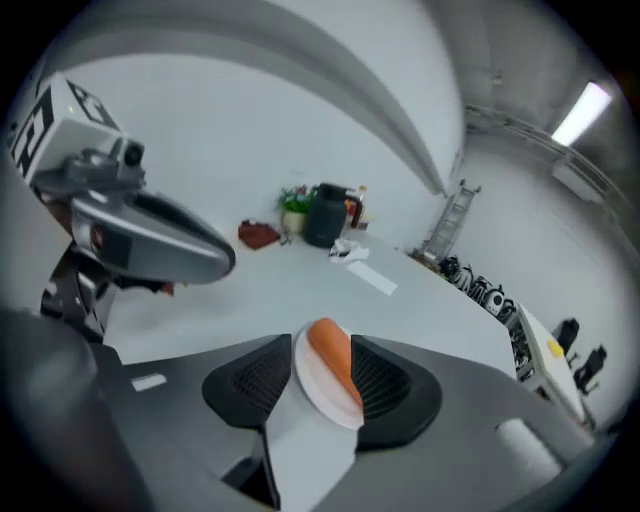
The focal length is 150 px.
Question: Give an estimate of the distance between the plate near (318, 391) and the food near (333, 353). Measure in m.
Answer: 0.045 m

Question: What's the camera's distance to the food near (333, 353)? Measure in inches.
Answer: 6.2 in

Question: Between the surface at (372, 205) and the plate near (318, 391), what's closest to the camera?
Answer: the plate near (318, 391)

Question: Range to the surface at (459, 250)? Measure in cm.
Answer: 181.4 cm

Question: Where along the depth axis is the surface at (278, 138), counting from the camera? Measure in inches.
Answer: 15.3 in

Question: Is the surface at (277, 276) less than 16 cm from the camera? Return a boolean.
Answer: false

